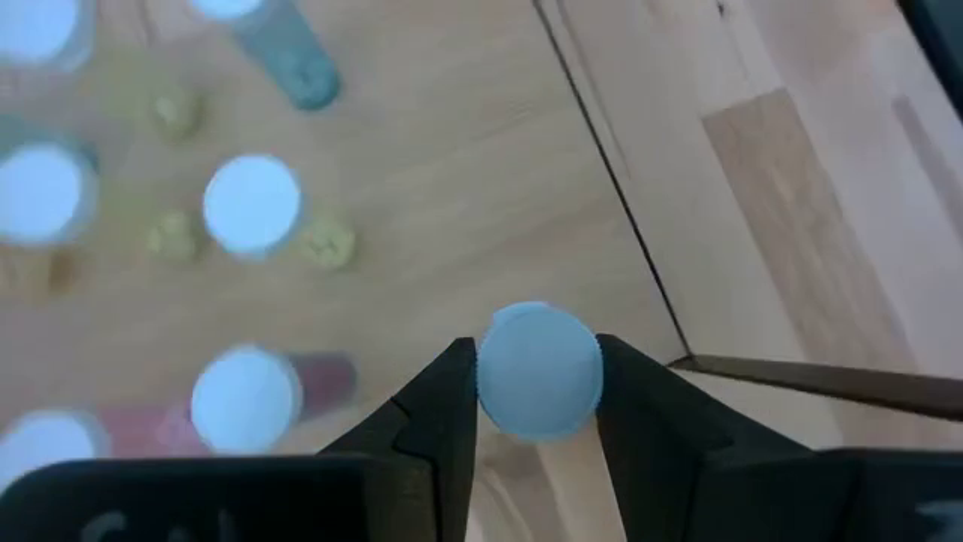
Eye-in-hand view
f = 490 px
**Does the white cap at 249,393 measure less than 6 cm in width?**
yes

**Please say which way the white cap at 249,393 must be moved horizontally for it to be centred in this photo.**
right

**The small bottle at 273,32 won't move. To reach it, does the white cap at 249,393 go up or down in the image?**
up

